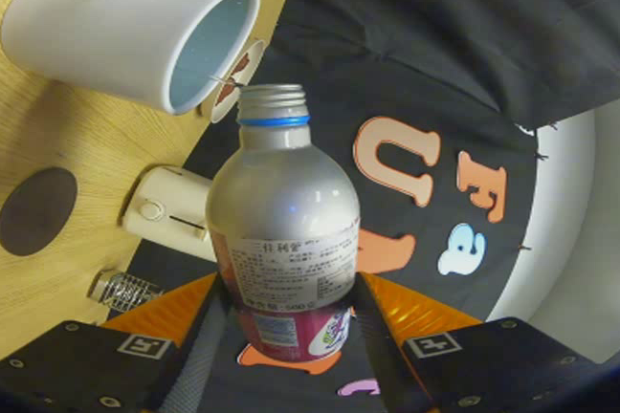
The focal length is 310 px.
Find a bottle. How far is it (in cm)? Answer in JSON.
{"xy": [284, 199], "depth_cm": 10.4}
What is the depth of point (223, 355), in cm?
75.2
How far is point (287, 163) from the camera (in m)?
0.111
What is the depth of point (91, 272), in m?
0.424
